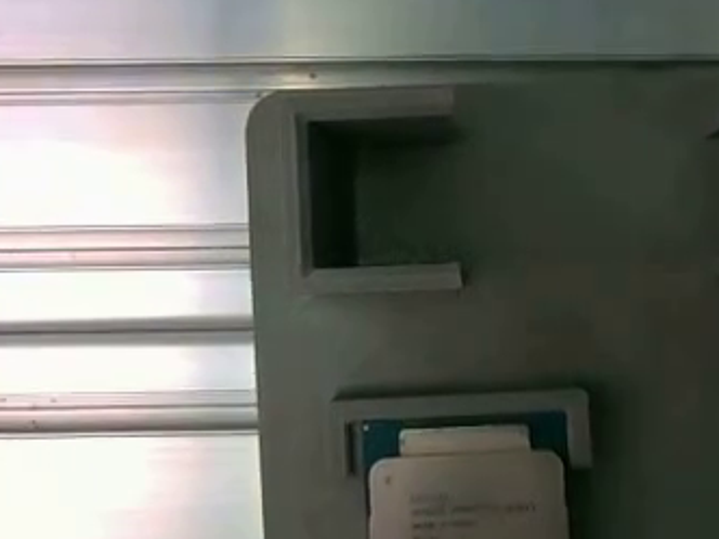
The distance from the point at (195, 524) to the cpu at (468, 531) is 6.8 cm.
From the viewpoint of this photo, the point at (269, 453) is 20.3 cm away.
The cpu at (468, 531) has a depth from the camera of 18.5 cm.
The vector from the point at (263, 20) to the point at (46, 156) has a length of 6.1 cm.
